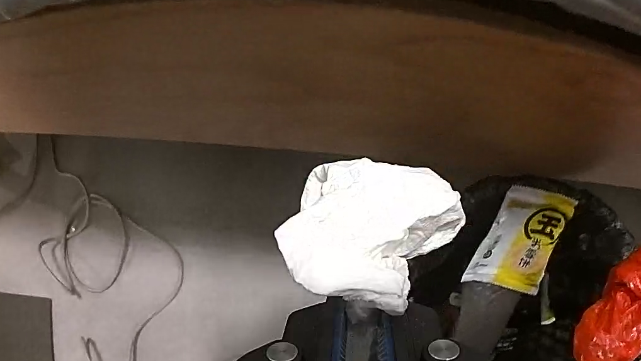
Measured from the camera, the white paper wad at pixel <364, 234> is 9.5 cm away.
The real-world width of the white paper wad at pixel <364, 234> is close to 3.6 cm.
